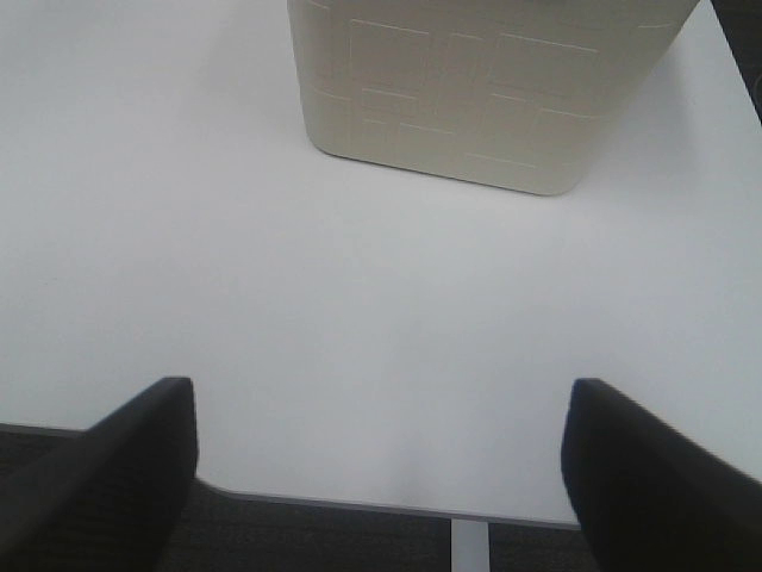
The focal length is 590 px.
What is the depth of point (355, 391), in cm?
29.9
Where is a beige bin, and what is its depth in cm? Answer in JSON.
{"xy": [476, 95], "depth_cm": 31.6}
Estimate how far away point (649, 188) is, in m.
0.40
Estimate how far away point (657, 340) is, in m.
0.33
